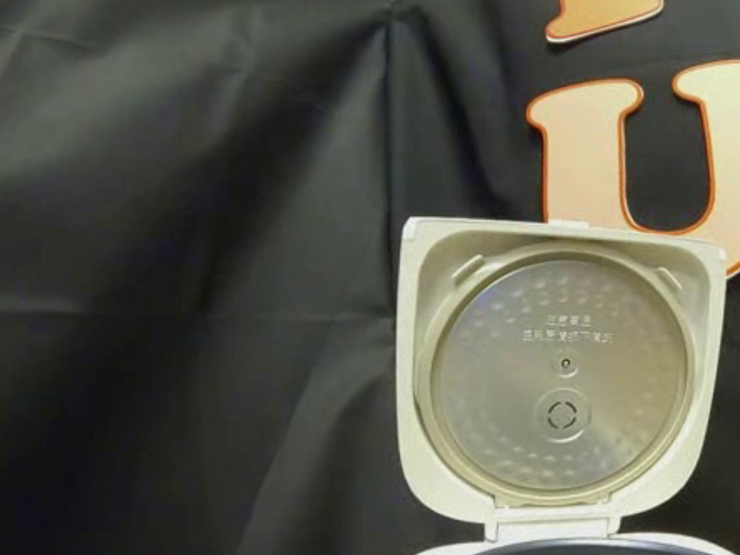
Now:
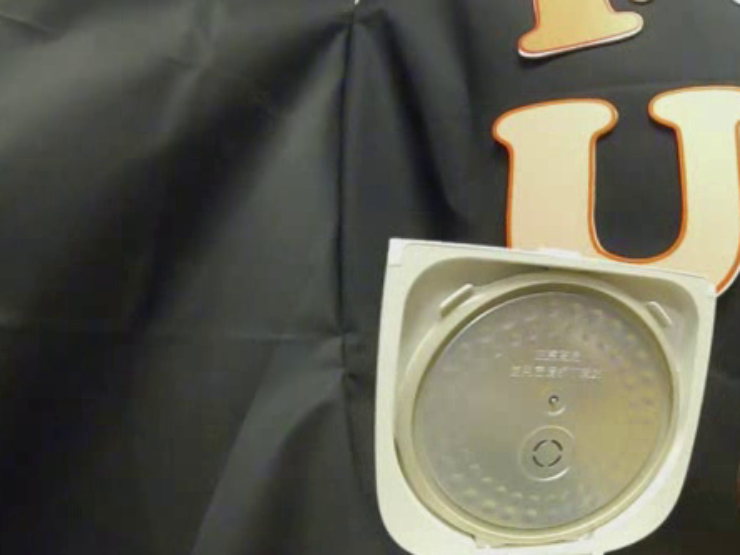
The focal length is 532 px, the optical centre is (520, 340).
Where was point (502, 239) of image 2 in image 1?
[535, 217]
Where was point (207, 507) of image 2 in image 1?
[263, 477]
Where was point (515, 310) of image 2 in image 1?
[525, 278]
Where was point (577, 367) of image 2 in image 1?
[588, 331]
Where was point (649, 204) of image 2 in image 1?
[677, 177]
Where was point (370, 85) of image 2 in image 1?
[411, 78]
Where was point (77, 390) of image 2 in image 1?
[140, 370]
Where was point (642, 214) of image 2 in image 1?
[671, 187]
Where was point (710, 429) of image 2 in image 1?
[739, 397]
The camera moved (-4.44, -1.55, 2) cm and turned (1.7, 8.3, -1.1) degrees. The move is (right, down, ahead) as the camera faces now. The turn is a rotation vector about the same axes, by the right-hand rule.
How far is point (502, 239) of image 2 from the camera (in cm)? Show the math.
Same point in image 1: (535, 217)
Lens distortion: too large to triangulate
Depth by eye ≈ 65.9 cm
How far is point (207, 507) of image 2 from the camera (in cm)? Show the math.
Same point in image 1: (263, 477)
Lens distortion: too large to triangulate
Depth by eye ≈ 52.4 cm
